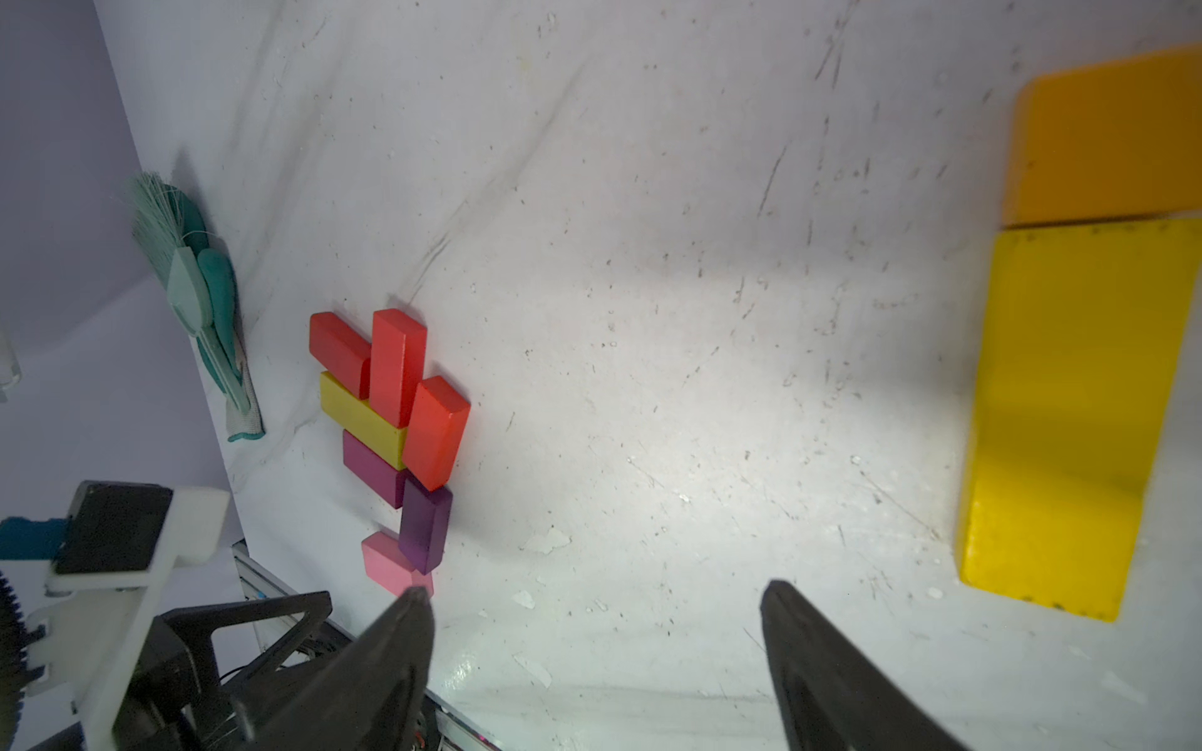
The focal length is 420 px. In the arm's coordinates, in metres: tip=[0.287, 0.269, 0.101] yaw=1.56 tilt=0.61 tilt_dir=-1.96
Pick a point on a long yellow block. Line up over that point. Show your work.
Long yellow block: pixel (1066, 416)
Spot straight below the gripper: (716, 459)
Error right in the image ≈ 0.086 m
Error up in the image ≈ 0.038 m
Image right, in the arm's axes = (cos(yaw), sin(yaw)) = (cos(1.56), sin(1.56)) = (0.011, 1.000)
Image up, in the arm's axes = (-sin(yaw), cos(yaw)) = (-1.000, 0.011)
Move = error right × image right + error up × image up = 0.086 × (0.011, 1.000) + 0.038 × (-1.000, 0.011) = (-0.037, 0.086) m
Target = tip + move = (0.287, 0.269) + (-0.037, 0.086) = (0.250, 0.355) m
Distance to move = √((-0.037)² + 0.086²) = 0.094 m
Already lined up (within 0.02 m)? 0.094 ≥ 0.02, so no
